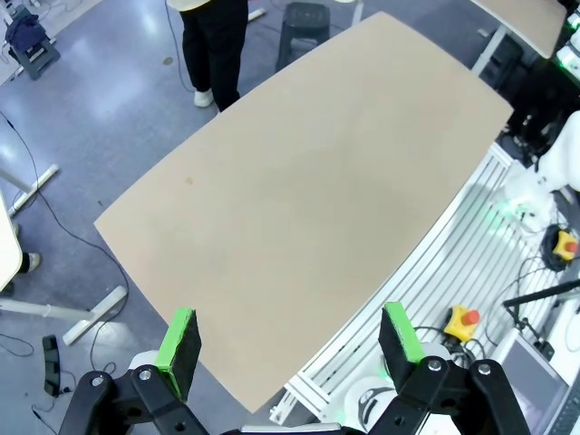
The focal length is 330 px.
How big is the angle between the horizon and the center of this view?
71°
